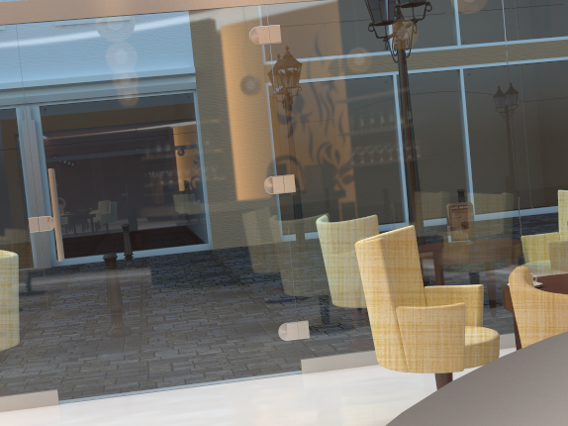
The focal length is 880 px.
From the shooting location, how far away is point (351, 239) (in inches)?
237

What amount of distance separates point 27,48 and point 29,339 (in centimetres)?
189

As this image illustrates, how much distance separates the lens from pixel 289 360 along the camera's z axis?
5971mm

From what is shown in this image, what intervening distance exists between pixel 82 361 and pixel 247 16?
2.54 meters

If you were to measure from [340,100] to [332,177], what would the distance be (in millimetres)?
524

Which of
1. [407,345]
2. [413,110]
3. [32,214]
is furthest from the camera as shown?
[413,110]

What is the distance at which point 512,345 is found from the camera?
6.21 metres

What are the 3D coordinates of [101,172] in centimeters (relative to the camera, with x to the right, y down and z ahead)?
(-120, -26, 574)

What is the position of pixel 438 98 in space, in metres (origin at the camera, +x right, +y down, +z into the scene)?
(1.06, -0.78, 6.08)

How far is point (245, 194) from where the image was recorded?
589 centimetres

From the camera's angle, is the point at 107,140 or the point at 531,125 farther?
the point at 531,125

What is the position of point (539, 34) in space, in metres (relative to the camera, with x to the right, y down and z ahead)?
(1.77, -1.24, 6.18)

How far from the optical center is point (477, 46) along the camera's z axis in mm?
6113

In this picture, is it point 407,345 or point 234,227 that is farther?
point 234,227

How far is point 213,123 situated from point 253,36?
639 mm

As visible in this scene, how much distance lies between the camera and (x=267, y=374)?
5949 millimetres

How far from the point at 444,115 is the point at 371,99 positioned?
526mm

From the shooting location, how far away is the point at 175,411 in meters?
5.29

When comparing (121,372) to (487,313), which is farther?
(487,313)

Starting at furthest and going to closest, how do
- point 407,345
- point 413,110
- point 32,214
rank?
point 413,110 → point 32,214 → point 407,345

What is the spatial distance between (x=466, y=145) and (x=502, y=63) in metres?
0.61

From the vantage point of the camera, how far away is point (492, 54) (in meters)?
6.13

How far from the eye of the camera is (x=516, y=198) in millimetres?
6190
